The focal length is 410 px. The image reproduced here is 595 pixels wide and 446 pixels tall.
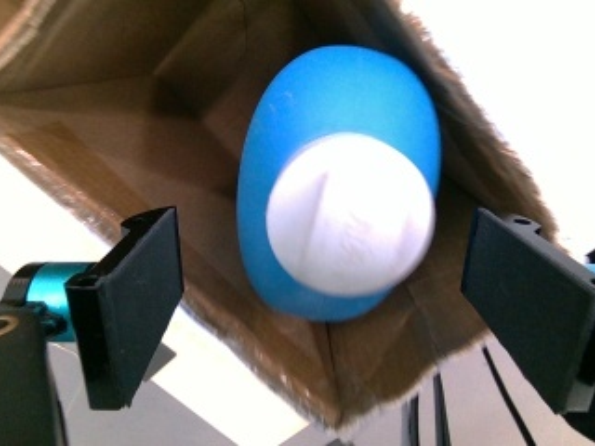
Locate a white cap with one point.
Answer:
[350, 214]

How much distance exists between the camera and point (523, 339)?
8.2 centimetres

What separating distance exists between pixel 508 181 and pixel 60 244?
0.997 feet

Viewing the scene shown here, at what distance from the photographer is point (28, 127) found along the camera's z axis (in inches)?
4.38

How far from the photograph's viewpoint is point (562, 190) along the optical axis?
28.0 centimetres

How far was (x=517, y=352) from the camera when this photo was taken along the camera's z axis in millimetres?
84

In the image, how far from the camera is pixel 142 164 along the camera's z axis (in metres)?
0.15

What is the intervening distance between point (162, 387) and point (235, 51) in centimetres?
29.2

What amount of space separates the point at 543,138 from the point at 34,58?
0.28 m

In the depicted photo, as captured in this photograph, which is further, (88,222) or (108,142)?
(108,142)

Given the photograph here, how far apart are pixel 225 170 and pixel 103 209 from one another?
123mm

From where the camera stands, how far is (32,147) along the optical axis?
0.11 meters

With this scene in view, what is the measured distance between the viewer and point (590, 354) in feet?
0.22

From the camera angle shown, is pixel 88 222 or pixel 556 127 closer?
pixel 88 222

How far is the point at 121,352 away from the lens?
7.0 cm

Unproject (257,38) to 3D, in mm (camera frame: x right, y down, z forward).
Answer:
(-24, -111, 240)

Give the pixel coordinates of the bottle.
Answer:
[341, 103]

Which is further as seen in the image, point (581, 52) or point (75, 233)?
point (75, 233)

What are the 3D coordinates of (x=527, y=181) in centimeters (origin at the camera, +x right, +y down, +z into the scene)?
(5.2, -1.0, 9.2)
